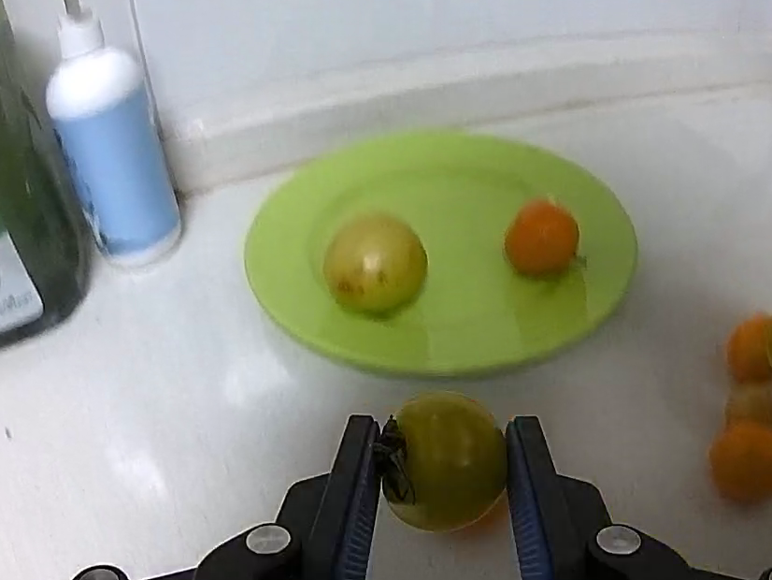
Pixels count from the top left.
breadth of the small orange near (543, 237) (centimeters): 4
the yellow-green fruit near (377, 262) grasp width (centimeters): 5
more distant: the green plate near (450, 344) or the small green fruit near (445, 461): green plate
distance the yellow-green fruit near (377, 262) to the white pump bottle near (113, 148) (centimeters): 16
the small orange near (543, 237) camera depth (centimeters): 29
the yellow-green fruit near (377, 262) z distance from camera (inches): 10
